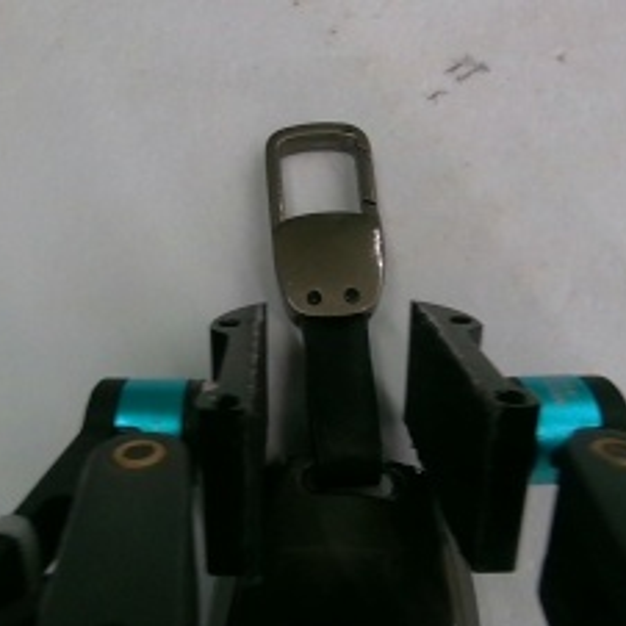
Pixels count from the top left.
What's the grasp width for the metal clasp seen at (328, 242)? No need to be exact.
2 centimeters
